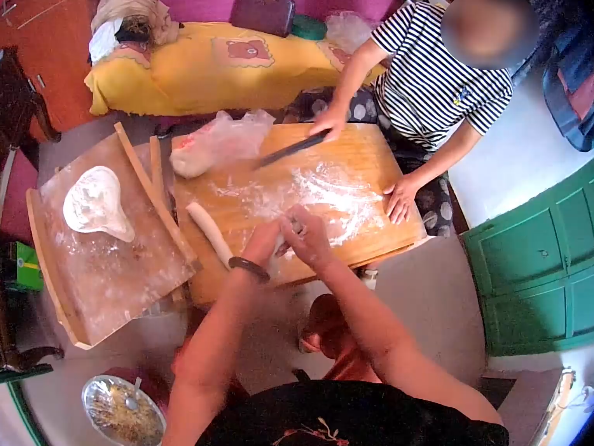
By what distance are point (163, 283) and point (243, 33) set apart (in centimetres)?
112.8

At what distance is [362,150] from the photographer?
724 mm

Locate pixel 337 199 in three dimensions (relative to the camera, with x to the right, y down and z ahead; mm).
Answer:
(109, -61, 630)

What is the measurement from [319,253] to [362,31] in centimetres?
131.6

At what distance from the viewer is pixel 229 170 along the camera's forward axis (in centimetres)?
56.1

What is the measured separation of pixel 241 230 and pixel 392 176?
0.51 meters

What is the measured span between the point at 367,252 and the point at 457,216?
1.12 m

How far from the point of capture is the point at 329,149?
0.68m

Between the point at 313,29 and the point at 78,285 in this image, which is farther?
the point at 313,29

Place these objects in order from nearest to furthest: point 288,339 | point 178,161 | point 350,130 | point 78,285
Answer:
point 78,285, point 178,161, point 350,130, point 288,339

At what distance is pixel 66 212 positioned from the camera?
10.92 inches

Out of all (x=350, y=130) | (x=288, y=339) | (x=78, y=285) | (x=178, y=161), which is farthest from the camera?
(x=288, y=339)

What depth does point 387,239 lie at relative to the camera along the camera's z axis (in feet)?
2.12

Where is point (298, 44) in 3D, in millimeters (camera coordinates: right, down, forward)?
(26, -854, 925)

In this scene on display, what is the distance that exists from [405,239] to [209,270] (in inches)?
21.57

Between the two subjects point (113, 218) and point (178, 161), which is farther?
point (178, 161)

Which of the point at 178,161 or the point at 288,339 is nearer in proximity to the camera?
the point at 178,161

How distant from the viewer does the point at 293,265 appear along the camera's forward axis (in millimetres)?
541

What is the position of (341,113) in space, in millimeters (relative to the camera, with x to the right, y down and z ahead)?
(122, -291, 593)

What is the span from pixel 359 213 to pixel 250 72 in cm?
68.3

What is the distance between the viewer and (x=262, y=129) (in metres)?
0.54

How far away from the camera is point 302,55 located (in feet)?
2.91

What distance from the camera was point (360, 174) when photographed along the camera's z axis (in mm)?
691
